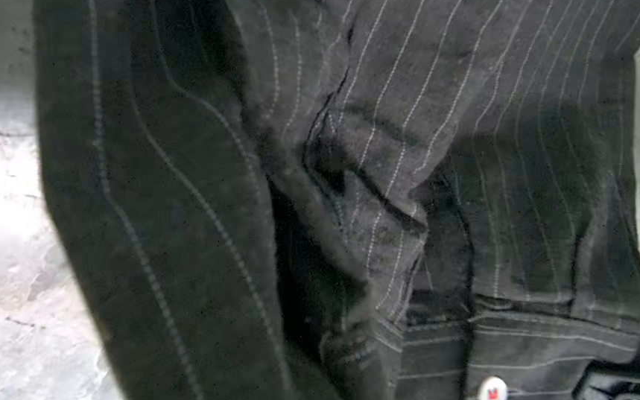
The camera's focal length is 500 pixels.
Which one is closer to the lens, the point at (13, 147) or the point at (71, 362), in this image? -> The point at (13, 147).
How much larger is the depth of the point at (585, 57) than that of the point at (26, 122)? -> 0.103 m.
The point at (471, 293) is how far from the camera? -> 0.188 m.
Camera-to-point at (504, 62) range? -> 0.195 m.
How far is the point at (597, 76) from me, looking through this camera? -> 0.235 m.
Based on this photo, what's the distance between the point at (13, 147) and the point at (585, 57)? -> 0.227 m.
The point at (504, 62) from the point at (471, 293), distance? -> 0.085 m.
